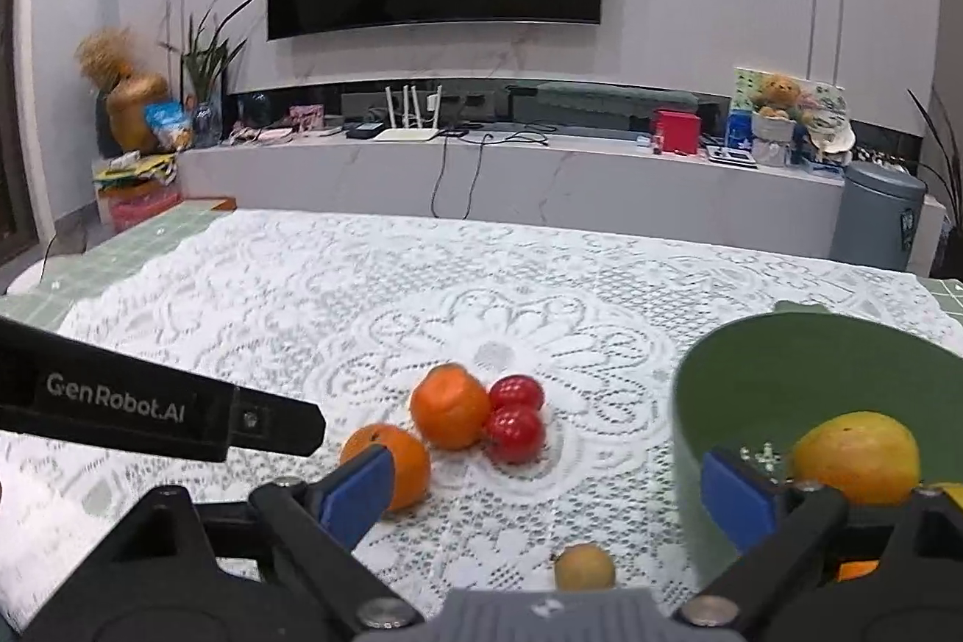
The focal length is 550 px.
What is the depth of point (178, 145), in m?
1.757
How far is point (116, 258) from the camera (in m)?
0.537
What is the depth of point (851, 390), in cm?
27.6
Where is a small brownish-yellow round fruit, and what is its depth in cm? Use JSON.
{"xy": [584, 566], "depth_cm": 20.4}
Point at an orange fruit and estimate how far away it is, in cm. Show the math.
Location: (449, 404)
Endpoints: (420, 382), (482, 436)
Apparent span = sqrt((482 - 420)^2 + (436 - 382)^2) = 82 px
True span: about 4.4 cm
Distance = focal length * true span / apparent span = 550 * 4.4 / 82 = 29.5 cm
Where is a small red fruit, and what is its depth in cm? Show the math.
Location: (514, 430)
Endpoints: (511, 405), (518, 464)
Apparent span = sqrt((518 - 511)^2 + (464 - 405)^2) = 59 px
True span: about 3.1 cm
Distance = focal length * true span / apparent span = 550 * 3.1 / 59 = 28.9 cm
